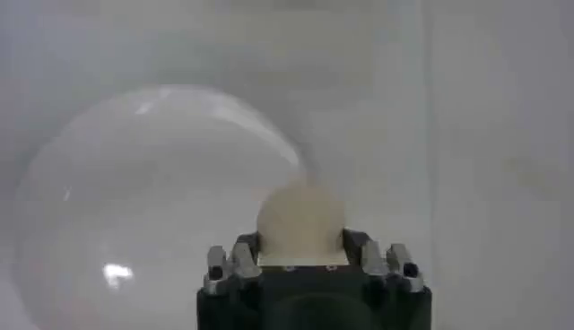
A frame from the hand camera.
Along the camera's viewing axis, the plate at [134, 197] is 319 mm out.
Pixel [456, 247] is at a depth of 461 mm.
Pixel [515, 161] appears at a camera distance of 489 mm.
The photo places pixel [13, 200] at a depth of 287 mm.
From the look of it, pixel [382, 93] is 440 mm from the camera.
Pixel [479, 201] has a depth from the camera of 472 mm.
